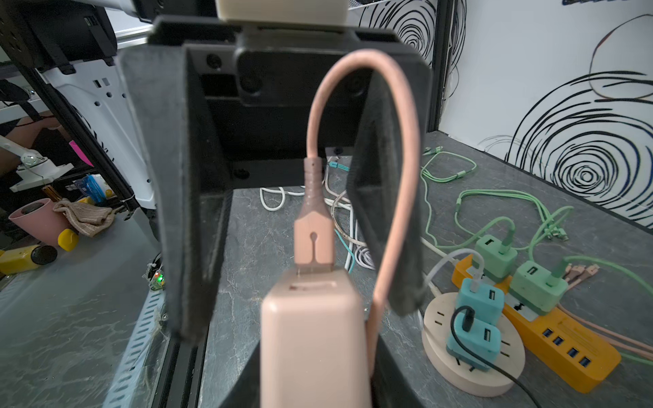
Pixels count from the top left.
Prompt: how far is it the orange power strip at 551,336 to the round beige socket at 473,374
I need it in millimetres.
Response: 100 mm

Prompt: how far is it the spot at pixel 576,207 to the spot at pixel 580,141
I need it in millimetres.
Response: 137 mm

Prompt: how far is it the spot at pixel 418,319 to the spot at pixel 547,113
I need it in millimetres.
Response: 527 mm

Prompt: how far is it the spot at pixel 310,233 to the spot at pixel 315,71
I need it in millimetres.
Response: 55 mm

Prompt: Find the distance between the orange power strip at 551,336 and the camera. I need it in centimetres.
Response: 25.2 cm

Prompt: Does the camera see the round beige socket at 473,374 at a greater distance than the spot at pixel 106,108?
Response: No

